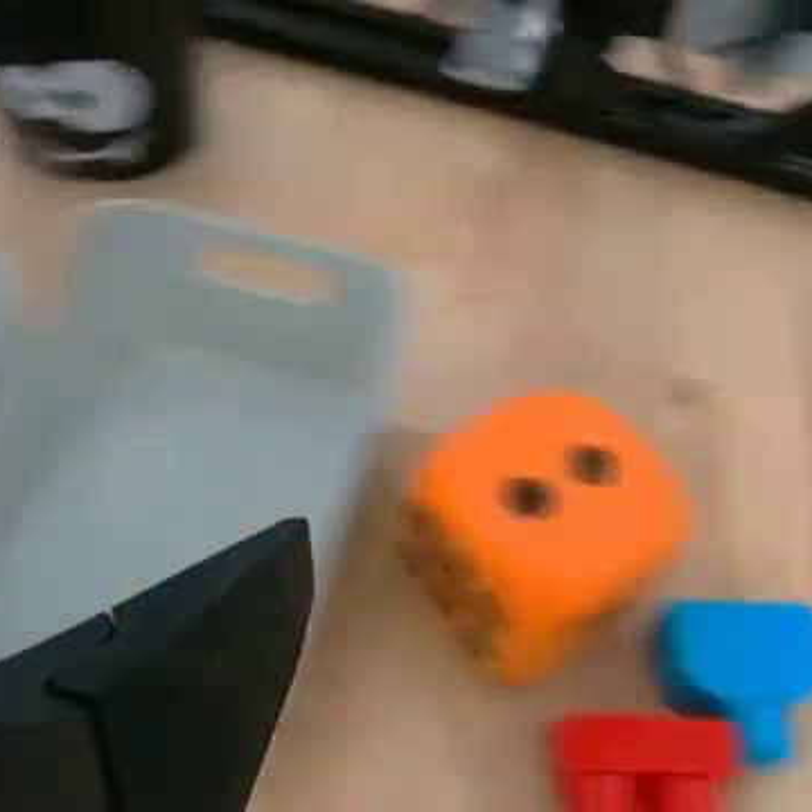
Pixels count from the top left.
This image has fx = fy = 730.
(1) Measuring horizontal pixel position from the image's left edge, is the orange block at <549, 497> farther from that edge than the blue block at <740, 650>?
Solution: no
(2) If some code reports x(the blue block at <740, 650>) < x(the orange block at <549, 497>) for this photo, which way across the image, right or left, does its x-axis run?
Solution: left
(3) Would the red block at <639, 763> get closer to the centre if the camera's view shifted left?
Solution: no
